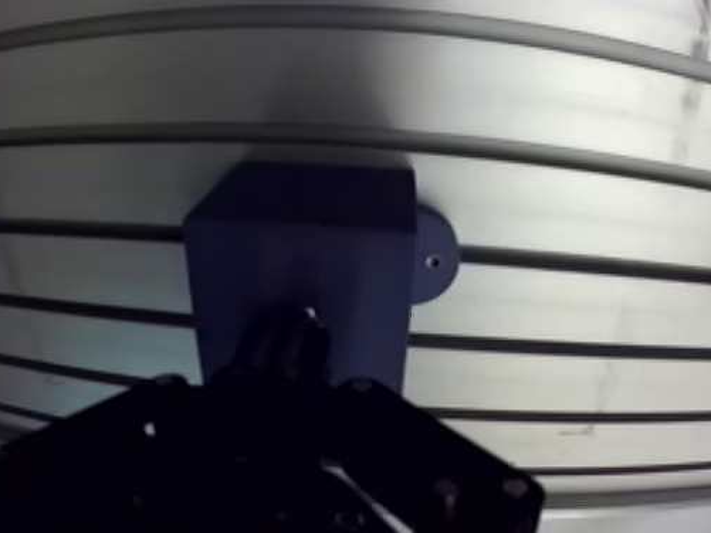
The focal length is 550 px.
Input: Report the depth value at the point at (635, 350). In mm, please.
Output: The depth is 266 millimetres.
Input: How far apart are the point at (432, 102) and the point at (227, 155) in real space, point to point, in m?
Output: approx 0.089 metres
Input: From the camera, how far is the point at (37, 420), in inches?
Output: About 13.2 inches.
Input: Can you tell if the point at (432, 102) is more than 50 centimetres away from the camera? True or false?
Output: false
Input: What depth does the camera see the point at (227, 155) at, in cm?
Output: 22.8 centimetres from the camera.
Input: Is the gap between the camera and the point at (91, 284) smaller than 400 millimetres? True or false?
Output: true
